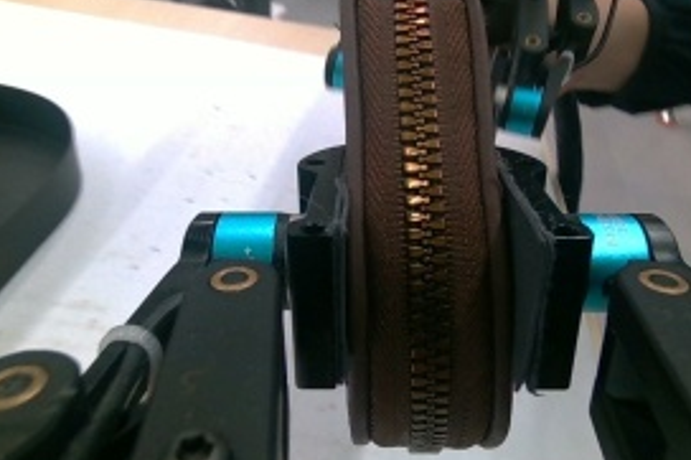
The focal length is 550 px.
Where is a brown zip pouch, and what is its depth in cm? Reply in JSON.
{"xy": [430, 392], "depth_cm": 9.1}
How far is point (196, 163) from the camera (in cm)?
34.4
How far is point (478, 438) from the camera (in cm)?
9.3
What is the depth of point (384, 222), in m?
0.09
